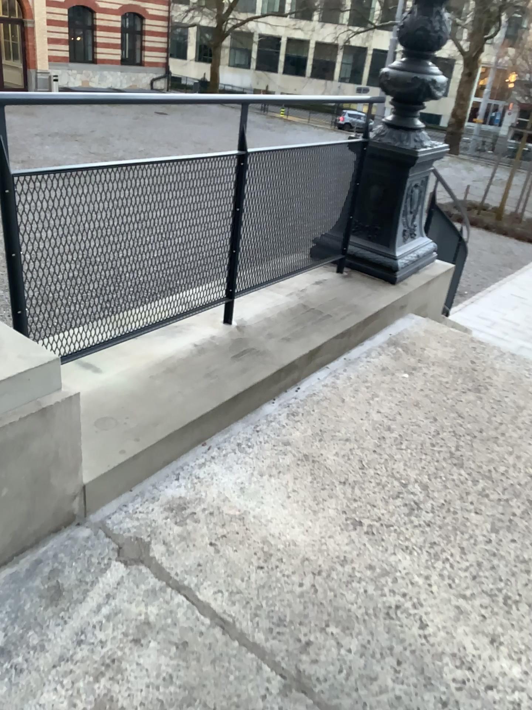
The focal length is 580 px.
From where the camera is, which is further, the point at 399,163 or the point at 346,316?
the point at 399,163

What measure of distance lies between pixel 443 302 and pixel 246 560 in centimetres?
316

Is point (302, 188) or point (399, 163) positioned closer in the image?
point (302, 188)

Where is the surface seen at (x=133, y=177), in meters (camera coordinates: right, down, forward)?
(-0.47, -0.60, 2.05)

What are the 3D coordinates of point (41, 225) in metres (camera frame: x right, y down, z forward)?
(-0.69, -0.38, 1.80)

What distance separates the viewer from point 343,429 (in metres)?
2.44

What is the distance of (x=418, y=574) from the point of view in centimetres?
179

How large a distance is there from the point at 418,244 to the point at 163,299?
6.77 ft

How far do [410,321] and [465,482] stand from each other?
1.52 metres

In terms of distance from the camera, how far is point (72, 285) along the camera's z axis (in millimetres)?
1992

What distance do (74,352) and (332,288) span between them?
1.71 m

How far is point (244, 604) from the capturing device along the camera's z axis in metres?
1.62

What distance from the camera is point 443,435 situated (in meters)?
2.49

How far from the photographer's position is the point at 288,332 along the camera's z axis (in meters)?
2.85

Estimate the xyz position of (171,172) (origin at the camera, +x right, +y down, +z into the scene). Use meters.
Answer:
(-0.35, -0.66, 2.19)

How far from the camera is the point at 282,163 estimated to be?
2.74m

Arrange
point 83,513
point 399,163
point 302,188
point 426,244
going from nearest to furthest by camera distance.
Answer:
point 83,513 → point 302,188 → point 399,163 → point 426,244

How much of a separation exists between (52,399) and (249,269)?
149 centimetres

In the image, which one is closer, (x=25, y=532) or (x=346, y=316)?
(x=25, y=532)

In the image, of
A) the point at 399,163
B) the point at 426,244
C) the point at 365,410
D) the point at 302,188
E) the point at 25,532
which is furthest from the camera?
the point at 426,244

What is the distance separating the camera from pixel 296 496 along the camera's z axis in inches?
80.7

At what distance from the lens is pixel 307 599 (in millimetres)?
1662

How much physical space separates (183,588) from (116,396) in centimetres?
81
